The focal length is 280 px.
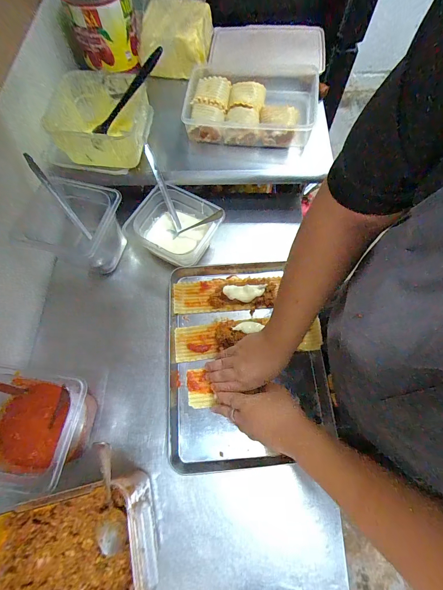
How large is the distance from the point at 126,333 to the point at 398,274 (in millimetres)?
511

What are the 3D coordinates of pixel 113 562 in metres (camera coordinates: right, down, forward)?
(-0.142, 0.354, 0.370)

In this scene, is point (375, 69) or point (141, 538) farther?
point (375, 69)

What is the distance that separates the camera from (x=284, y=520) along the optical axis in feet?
1.580

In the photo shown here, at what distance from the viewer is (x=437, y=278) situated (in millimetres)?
215

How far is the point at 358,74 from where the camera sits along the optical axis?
67.69 inches

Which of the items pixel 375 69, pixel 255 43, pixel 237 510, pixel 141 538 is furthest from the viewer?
pixel 375 69

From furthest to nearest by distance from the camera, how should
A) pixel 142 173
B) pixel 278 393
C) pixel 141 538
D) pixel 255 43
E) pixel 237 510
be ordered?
1. pixel 255 43
2. pixel 142 173
3. pixel 237 510
4. pixel 278 393
5. pixel 141 538

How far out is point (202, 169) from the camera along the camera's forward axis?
2.041 ft

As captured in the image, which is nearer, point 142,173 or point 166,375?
point 166,375

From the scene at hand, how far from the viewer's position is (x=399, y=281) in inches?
9.94

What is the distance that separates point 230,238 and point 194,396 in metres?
0.387

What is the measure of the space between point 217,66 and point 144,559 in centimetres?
92.1

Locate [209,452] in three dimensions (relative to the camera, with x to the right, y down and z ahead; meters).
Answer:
(-0.022, 0.291, 0.516)

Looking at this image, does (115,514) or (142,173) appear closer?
(115,514)

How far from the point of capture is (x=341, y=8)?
70.9cm

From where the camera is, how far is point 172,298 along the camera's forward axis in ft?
2.029

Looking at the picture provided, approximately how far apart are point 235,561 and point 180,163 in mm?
754

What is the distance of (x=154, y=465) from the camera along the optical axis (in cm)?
50.7

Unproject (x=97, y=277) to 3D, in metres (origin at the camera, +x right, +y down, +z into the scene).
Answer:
(-0.271, -0.038, 0.614)

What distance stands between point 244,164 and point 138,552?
2.229 feet

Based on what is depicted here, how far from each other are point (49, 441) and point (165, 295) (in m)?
0.331

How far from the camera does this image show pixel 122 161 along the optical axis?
571 mm
